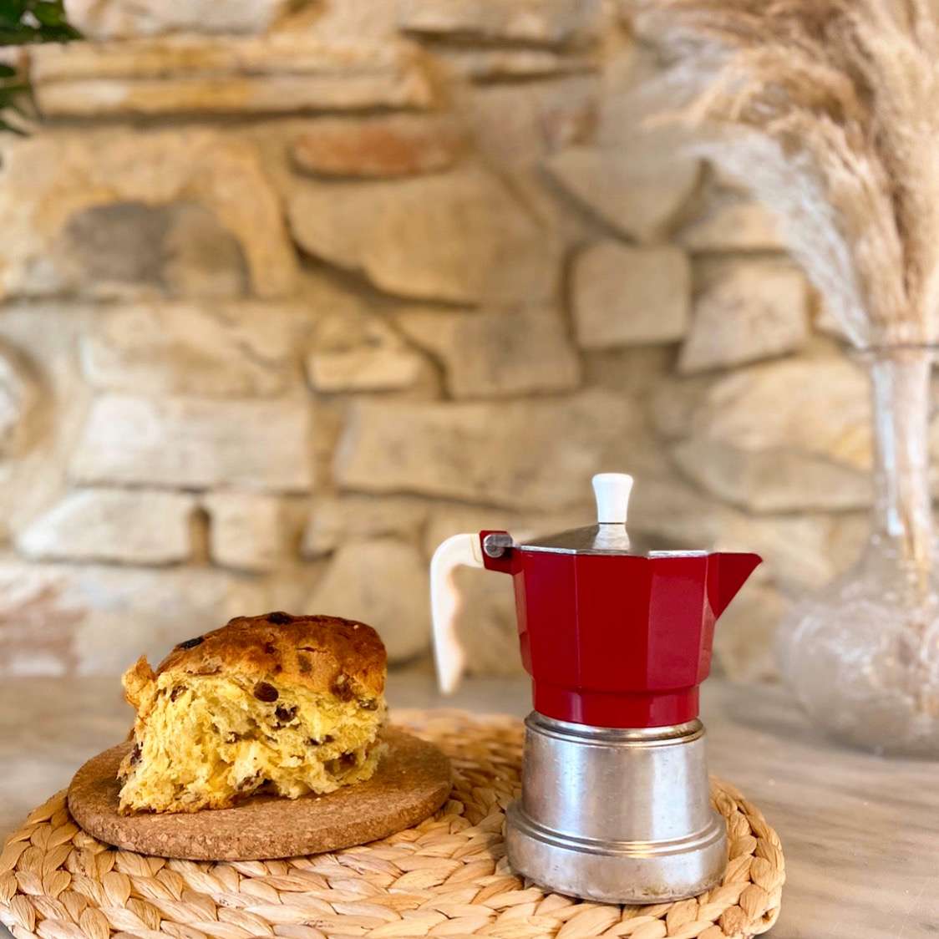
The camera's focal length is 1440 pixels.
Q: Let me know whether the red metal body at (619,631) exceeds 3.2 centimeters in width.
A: Yep.
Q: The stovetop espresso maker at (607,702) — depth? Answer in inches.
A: 21.8 inches.
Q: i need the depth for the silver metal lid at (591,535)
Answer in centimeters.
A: 57.3 centimeters.
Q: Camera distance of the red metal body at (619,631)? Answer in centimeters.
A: 55.0 centimeters.
